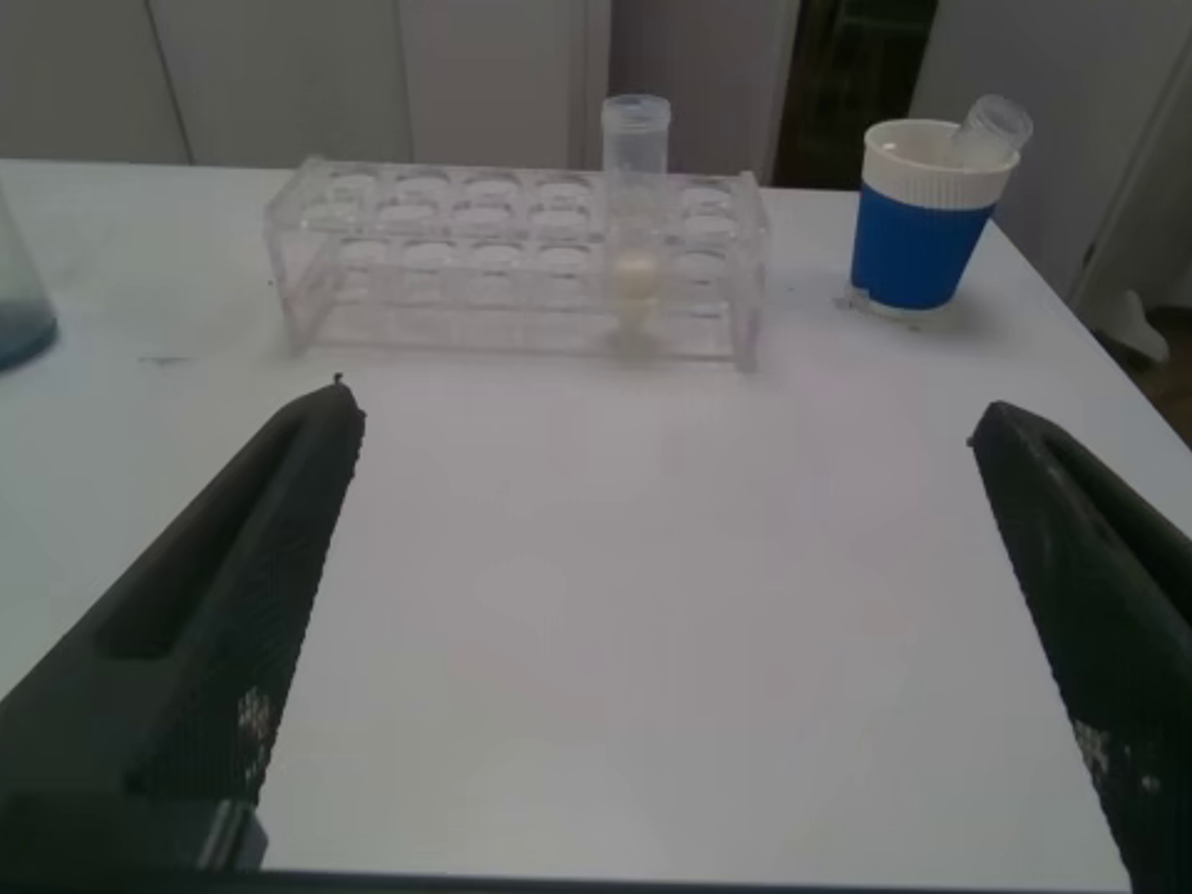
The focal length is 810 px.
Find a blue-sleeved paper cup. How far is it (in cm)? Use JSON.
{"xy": [930, 202], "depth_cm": 40.7}
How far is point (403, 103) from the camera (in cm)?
131.8
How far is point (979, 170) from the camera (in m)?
0.393
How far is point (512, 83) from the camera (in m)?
1.116
